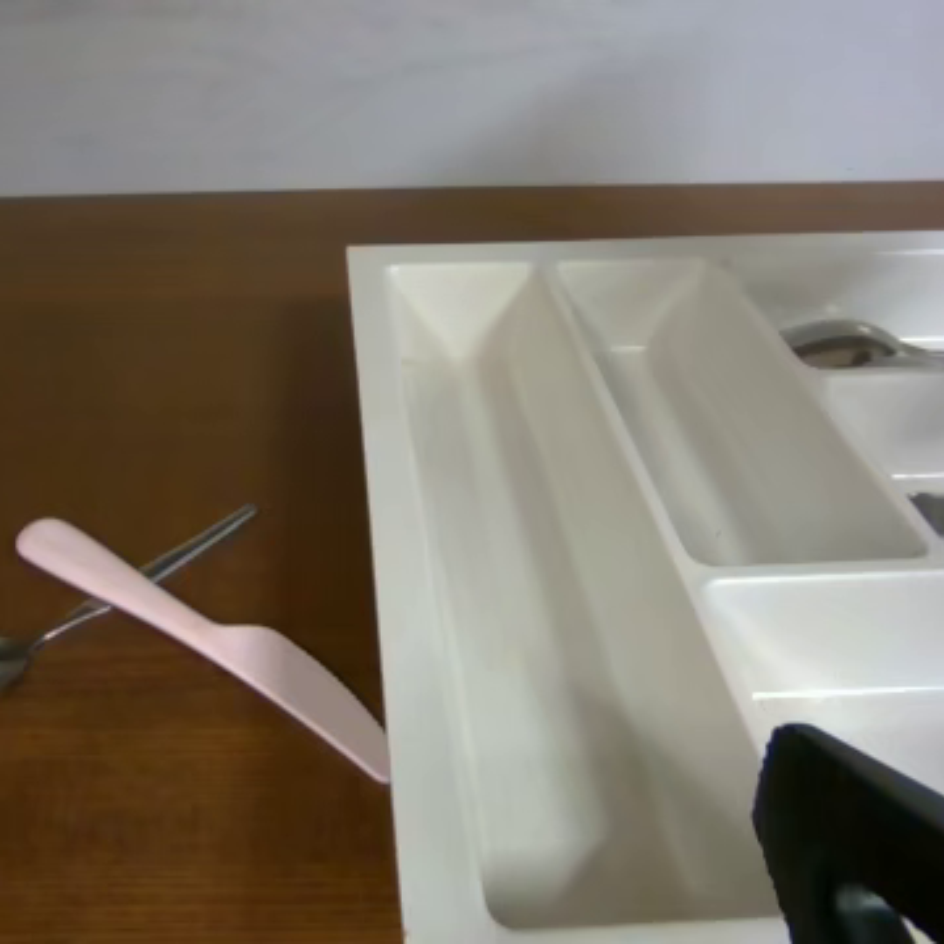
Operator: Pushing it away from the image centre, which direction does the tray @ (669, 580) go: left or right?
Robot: right
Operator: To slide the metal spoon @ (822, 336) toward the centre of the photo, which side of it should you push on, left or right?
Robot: right
